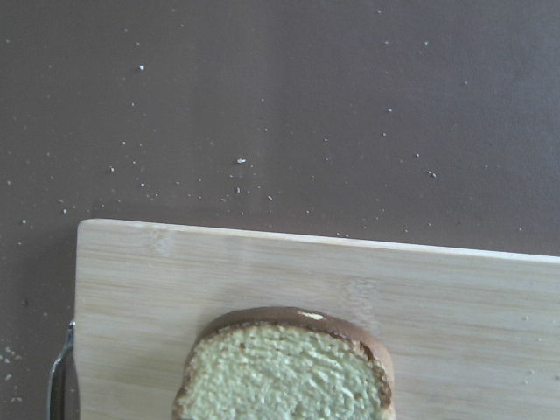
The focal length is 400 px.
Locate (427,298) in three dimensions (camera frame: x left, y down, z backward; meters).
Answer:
(-0.074, 0.046, -0.206)

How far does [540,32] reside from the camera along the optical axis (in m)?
0.20

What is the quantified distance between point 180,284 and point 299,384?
0.08 m

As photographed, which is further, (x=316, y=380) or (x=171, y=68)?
(x=171, y=68)

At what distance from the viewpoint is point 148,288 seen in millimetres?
228

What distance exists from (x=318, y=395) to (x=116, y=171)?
0.559ft

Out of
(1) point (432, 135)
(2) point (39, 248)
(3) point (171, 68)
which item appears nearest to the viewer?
(1) point (432, 135)

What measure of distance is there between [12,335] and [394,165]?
26.4 centimetres

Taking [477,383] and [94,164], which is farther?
[94,164]

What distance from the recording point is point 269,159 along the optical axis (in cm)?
23.0

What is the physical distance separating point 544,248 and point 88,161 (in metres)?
0.26

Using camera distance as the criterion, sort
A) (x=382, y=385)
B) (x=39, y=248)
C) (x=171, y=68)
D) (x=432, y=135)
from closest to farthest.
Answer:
1. (x=382, y=385)
2. (x=432, y=135)
3. (x=171, y=68)
4. (x=39, y=248)

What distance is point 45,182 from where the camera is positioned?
25.3cm

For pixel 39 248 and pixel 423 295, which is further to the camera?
pixel 39 248

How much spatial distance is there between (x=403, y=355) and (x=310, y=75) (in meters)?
0.16

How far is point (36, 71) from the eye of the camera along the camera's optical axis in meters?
0.25

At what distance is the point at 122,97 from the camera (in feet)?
0.79

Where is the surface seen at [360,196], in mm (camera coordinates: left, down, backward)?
(-44, -7, -224)

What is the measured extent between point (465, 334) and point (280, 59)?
176 millimetres

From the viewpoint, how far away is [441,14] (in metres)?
0.21

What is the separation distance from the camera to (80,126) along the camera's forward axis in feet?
0.81

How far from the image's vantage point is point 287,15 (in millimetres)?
224

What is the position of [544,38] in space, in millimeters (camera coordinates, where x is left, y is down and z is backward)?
(-134, -86, -205)
